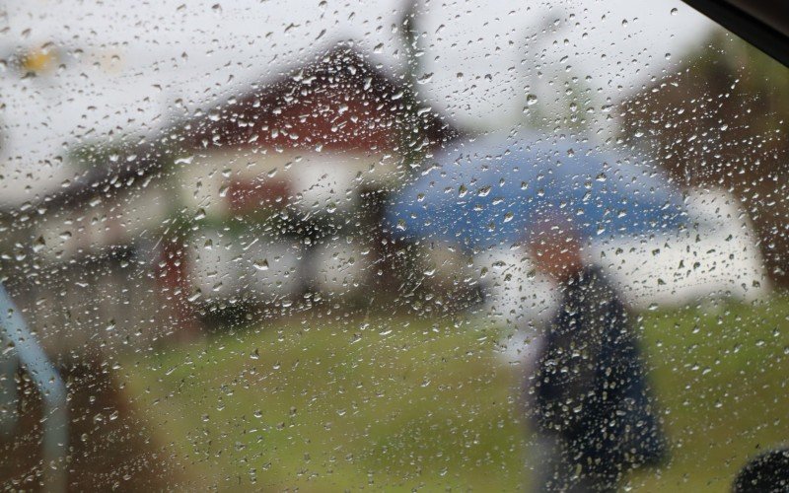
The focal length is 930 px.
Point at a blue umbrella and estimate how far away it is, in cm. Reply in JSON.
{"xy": [530, 191], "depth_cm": 327.1}
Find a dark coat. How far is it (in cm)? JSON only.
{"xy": [597, 380], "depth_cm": 337.4}
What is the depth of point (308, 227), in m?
3.094
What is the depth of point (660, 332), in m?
3.416
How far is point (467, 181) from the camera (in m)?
3.219
